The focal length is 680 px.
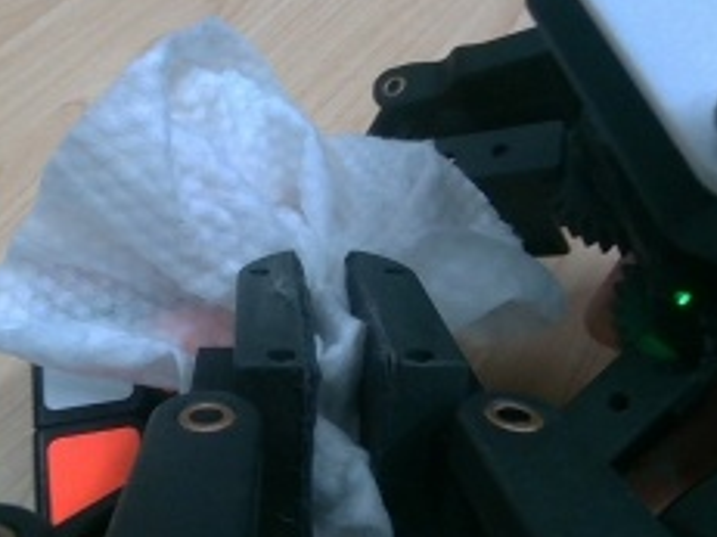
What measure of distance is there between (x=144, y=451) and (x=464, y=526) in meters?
0.036

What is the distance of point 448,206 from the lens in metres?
0.120

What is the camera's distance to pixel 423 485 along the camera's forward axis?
0.081 metres

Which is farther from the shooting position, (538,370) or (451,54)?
(538,370)

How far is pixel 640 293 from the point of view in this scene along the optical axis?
0.371 feet

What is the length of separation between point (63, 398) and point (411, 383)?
0.073m

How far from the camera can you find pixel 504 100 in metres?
0.141

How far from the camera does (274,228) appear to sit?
0.359ft

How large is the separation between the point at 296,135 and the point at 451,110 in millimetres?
39

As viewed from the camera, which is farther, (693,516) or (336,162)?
(336,162)

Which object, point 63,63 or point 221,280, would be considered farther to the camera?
point 63,63

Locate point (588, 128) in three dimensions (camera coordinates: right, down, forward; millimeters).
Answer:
(37, -23, 120)

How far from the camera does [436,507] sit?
82 millimetres

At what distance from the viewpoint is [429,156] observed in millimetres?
119

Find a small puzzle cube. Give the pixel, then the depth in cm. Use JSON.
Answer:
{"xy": [88, 473], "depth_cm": 10.6}

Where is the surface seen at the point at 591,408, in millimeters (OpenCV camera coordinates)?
(35, 22, 110)

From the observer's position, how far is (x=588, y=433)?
10.9cm

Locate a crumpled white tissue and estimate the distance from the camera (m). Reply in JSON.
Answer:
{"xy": [221, 181], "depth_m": 0.113}

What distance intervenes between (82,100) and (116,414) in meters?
0.168
